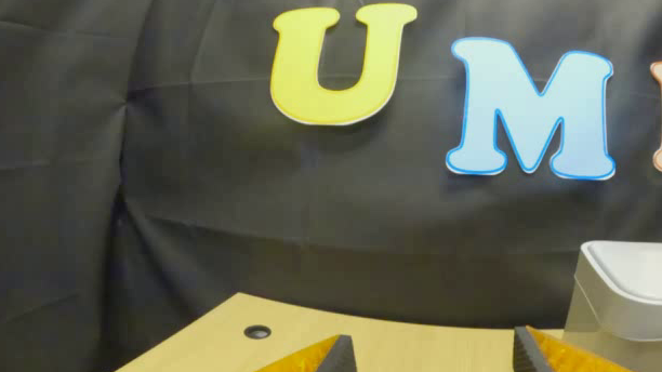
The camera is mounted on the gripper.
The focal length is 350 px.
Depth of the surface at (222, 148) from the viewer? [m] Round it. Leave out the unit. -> 0.83
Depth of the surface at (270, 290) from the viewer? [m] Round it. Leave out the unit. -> 0.83
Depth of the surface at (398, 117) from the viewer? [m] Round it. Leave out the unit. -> 0.69
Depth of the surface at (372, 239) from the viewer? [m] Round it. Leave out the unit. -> 0.72
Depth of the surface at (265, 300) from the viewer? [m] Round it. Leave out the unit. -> 0.85
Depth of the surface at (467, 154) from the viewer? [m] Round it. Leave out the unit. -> 0.64
